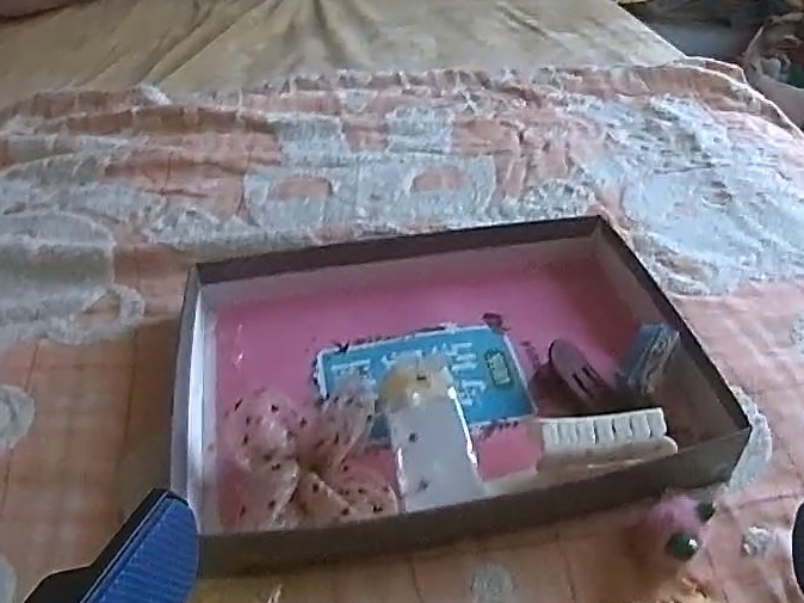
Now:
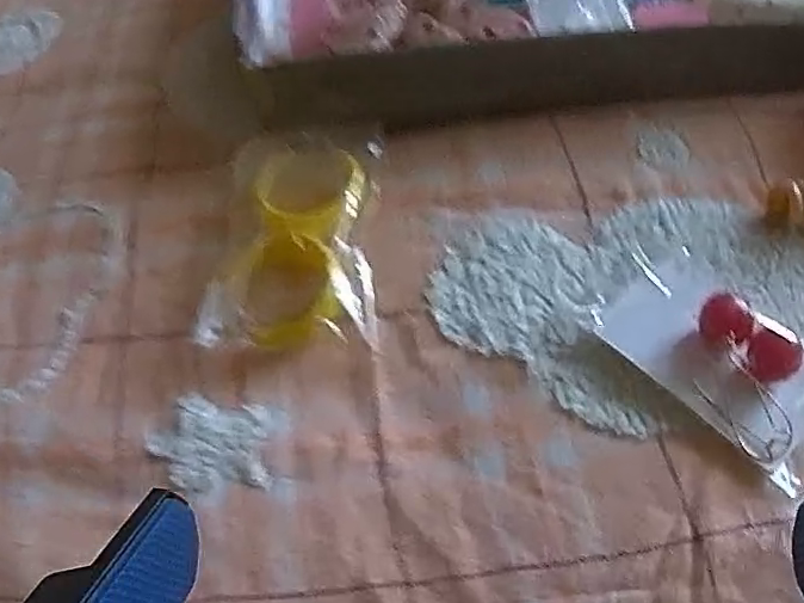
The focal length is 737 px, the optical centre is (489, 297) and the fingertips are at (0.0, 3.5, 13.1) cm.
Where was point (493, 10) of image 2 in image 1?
[367, 460]
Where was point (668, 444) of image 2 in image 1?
out of view
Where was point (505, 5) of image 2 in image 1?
[378, 449]
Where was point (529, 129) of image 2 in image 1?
[391, 569]
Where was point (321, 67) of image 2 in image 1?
[237, 538]
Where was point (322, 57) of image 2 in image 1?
[237, 532]
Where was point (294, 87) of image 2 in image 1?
[218, 548]
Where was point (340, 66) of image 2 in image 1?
[250, 538]
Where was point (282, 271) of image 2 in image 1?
out of view
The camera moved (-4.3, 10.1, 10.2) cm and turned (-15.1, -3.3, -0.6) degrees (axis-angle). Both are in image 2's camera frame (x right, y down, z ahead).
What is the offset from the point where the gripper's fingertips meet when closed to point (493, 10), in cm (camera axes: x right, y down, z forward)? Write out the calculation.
Match in image 1: (367, 460)
Lens distortion: too large to triangulate
Estimated depth ≈ 27.7 cm
Right of the camera ≈ 0.2 cm
Down from the camera ≈ -11.4 cm
From the fingertips = (right, down, depth) - fingertips = (0.2, -11.4, 27.7) - (0.0, 3.5, 13.1) = (0.2, -14.9, 14.6) cm
Is that point where the fingertips would close? no
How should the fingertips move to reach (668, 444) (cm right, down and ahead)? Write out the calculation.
Match in image 1: out of view, so can't triangulate
Estimated depth ≈ 19.9 cm
Right of the camera ≈ 5.0 cm
Down from the camera ≈ 4.1 cm
From the fingertips = (right, down, depth) - fingertips = (5.0, 4.1, 19.9) - (0.0, 3.5, 13.1) = (5.0, 0.6, 6.8) cm
Is that point where the fingertips would close? no
